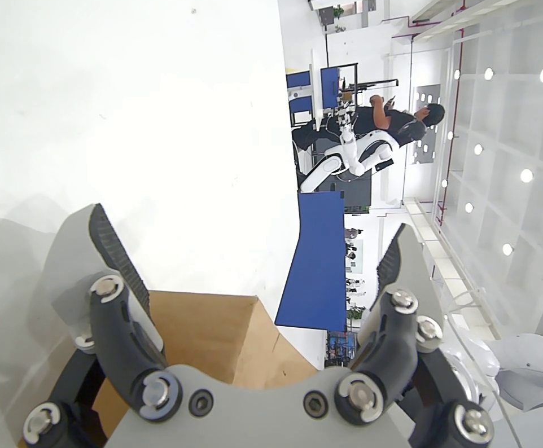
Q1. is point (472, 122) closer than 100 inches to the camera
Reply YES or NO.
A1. NO

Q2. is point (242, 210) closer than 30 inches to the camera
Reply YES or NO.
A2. YES

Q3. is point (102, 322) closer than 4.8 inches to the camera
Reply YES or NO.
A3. YES

